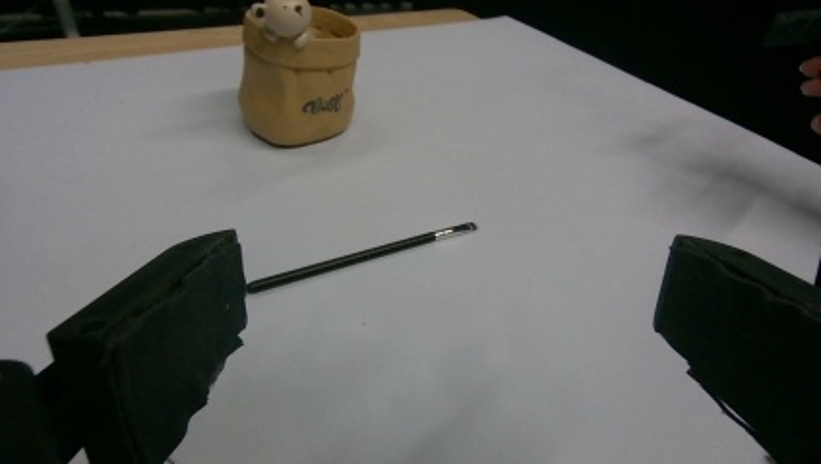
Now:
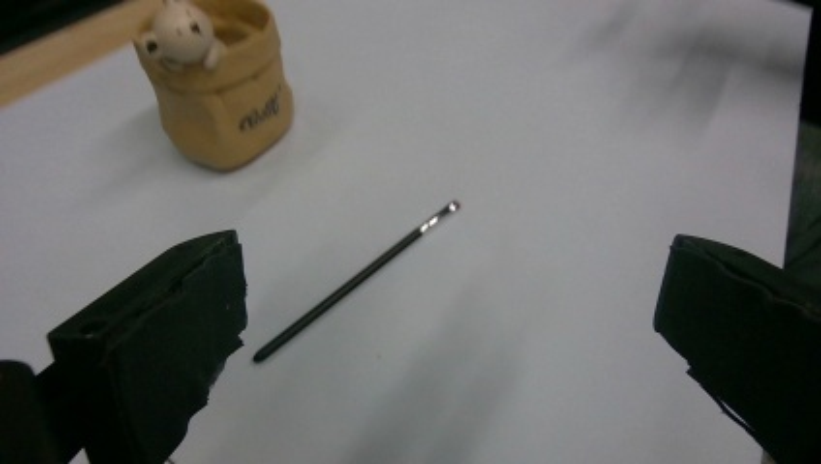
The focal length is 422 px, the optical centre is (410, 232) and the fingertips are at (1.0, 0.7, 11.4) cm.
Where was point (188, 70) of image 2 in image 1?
[280, 43]
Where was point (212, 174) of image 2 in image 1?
[264, 145]
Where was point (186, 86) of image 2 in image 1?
[273, 57]
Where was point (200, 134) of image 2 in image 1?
[267, 102]
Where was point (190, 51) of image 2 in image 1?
[288, 27]
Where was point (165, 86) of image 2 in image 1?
[256, 54]
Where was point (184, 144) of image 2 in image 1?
[250, 110]
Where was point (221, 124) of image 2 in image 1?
[289, 99]
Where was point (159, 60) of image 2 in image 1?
[260, 30]
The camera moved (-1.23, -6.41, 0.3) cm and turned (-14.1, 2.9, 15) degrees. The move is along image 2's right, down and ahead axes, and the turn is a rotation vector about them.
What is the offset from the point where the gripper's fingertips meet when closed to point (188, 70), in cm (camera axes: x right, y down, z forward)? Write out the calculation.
Same point in image 1: (280, 43)
Lens distortion: small
Corrected for the turn = (280, 43) rotated by (14.1, -2.9, -15) degrees = (167, -51)
Shift in y = -51 - 70 = -121 px
Pixels from centre = -51 - 232 = -283 px
Depth = (focal length · move down - pixels from centre · move ahead) / shift = (422 · (-6.41) - (-283) · 0.3) / (-121) = (-2705.02 - (-84.9)) / (-121) = -2620.12 / (-121) = 21.7 cm
Right of the camera = (x - centre x) · depth / focal length = (188 - 410) · 21.7 / 422 = -11.4 cm
Down from the camera = (y - centre y) · depth / focal length = (70 - 232) · 21.7 / 422 = -8.3 cm
From the fingertips = (right, down, depth) - fingertips = (-11.4, -8.3, 21.7) - (1.0, 0.7, 11.4) = (-12.4, -9.0, 10.3) cm
Is that point where the fingertips would close? no
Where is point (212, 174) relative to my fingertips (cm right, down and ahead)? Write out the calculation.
Same point in image 1: (264, 145)
Lens distortion: small
Corrected for the turn = (264, 145) rotated by (14.1, -2.9, -15) degrees = (194, 76)
Shift in y = 76 - 174 = -98 px
Pixels from centre = 76 - 232 = -156 px
Depth = (focal length · move down - pixels from centre · move ahead) / shift = (422 · (-6.41) - (-156) · 0.3) / (-98) = (-2705.02 - (-46.8)) / (-98) = -2658.22 / (-98) = 27.1 cm
Right of the camera = (x - centre x) · depth / focal length = (212 - 410) · 27.1 / 422 = -12.7 cm
Down from the camera = (y - centre y) · depth / focal length = (174 - 232) · 27.1 / 422 = -3.7 cm
From the fingertips = (right, down, depth) - fingertips = (-12.7, -3.7, 27.1) - (1.0, 0.7, 11.4) = (-13.7, -4.4, 15.7) cm
Is that point where the fingertips would close? no
